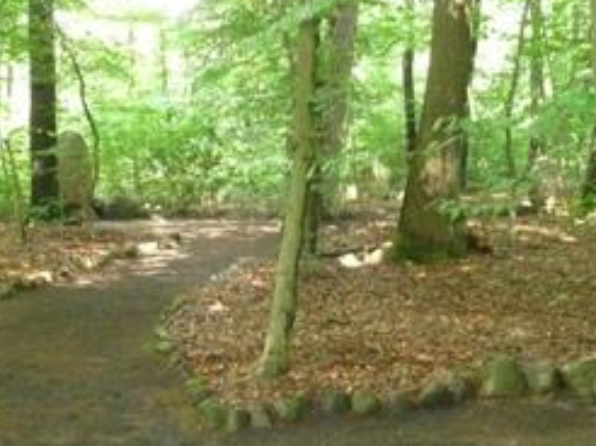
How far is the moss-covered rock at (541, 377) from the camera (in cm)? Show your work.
Endpoints: (524, 377), (558, 377)
True span ≈ 26.9 cm
Span in pixels = 558 - 524 = 34 px
Focal length ≈ 910 px
Distance = focal length · true span / span in pixels = 910 · 26.9 / 34 = 720.0 cm
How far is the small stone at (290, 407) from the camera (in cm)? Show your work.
Endpoints: (274, 407), (310, 407)
True span ≈ 27.5 cm
Span in pixels = 310 - 274 = 36 px
Distance = focal length · true span / span in pixels = 910 · 27.5 / 36 = 695.1 cm
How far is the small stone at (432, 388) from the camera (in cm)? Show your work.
Endpoints: (417, 394), (452, 394)
True span ≈ 26.9 cm
Span in pixels = 452 - 417 = 35 px
Distance = focal length · true span / span in pixels = 910 · 26.9 / 35 = 699.4 cm
